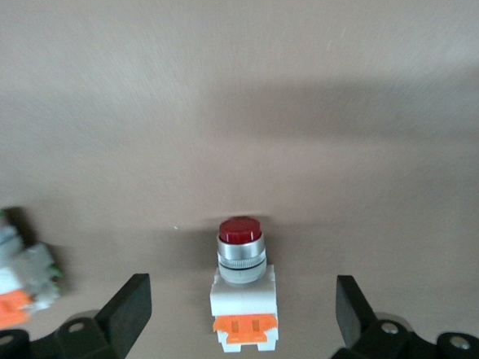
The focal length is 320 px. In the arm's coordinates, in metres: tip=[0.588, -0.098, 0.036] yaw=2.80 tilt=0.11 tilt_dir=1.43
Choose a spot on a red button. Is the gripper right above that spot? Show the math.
Red button: at (239, 230)
Spot straight below the gripper: (244, 282)
Error right in the image ≈ -0.002 m
Error up in the image ≈ 0.028 m
Image right, in the arm's axes = (cos(yaw), sin(yaw)) = (cos(2.80), sin(2.80)) = (-0.942, 0.335)
Image up, in the arm's axes = (-sin(yaw), cos(yaw)) = (-0.335, -0.942)
Move = error right · image right + error up · image up = -0.002 · (-0.942, 0.335) + 0.028 · (-0.335, -0.942) = (-0.007, -0.027) m
New position = tip + move = (0.588, -0.098) + (-0.007, -0.027) = (0.581, -0.125) m
Distance to move = √((-0.007)² + (-0.027)²) = 0.028 m
Lined up (within 0.02 m)? 0.028 ≥ 0.02, so no
